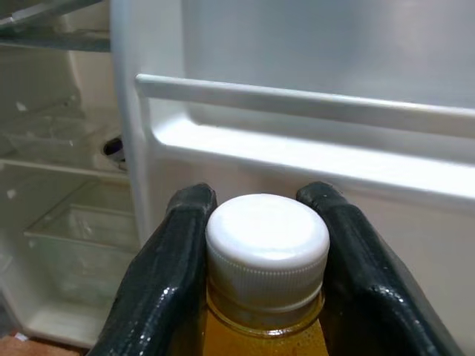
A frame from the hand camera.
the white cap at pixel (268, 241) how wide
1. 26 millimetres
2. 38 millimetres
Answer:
1
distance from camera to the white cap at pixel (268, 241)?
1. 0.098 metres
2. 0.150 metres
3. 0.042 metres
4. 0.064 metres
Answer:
4
